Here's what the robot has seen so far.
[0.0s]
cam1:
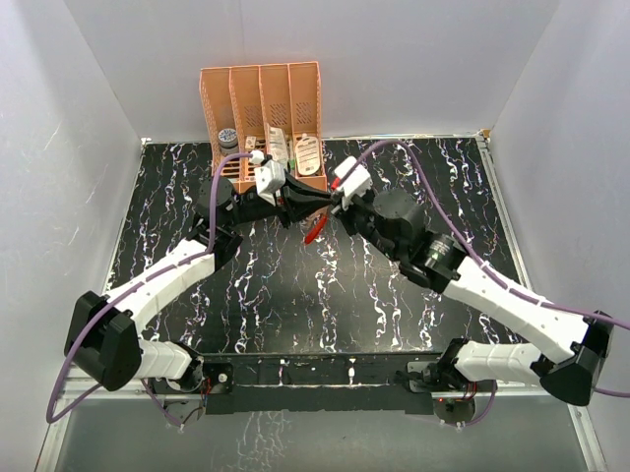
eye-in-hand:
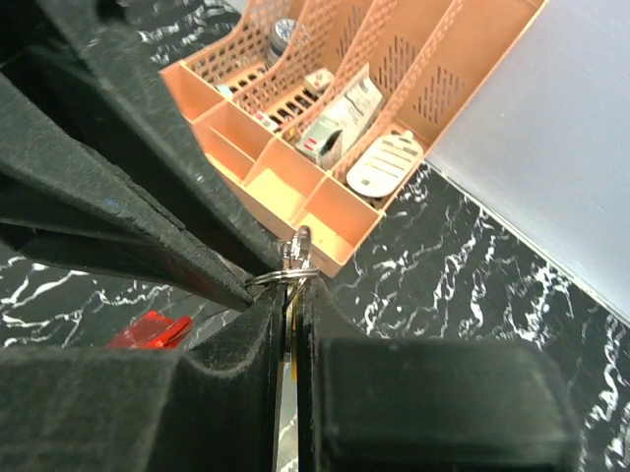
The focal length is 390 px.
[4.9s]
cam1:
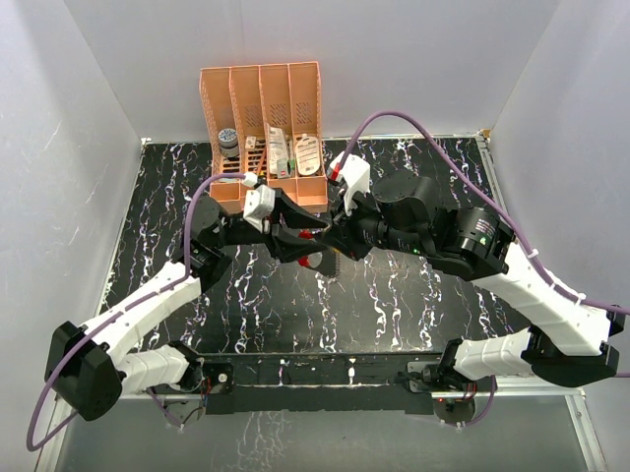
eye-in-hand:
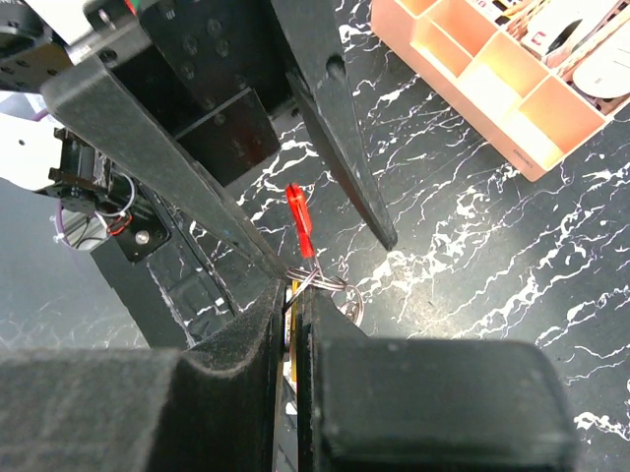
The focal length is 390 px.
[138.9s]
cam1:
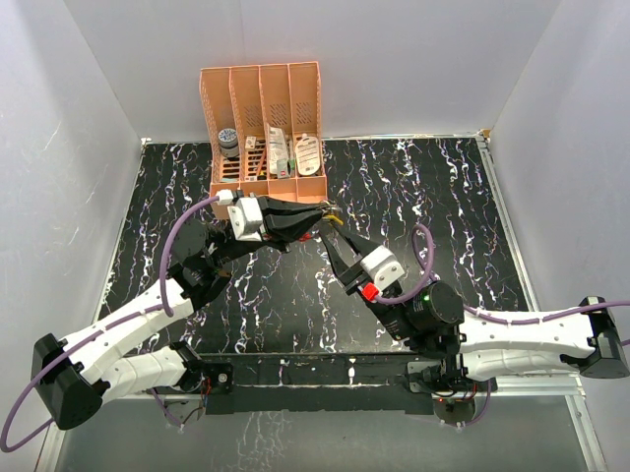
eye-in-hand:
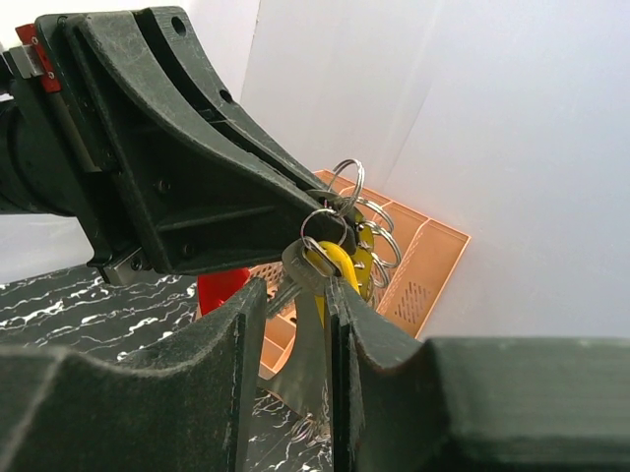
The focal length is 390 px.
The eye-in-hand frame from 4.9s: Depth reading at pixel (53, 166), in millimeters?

Depth: 402 millimetres.

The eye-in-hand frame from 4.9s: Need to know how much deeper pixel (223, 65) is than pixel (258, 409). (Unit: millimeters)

Roughly 77 millimetres.

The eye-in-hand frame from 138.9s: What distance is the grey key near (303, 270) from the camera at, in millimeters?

Its depth is about 154 millimetres.

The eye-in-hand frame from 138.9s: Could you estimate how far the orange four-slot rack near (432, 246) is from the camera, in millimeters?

Roughly 735 millimetres from the viewpoint.

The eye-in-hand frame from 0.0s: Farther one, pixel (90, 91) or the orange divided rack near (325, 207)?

The farther one is the orange divided rack near (325, 207).

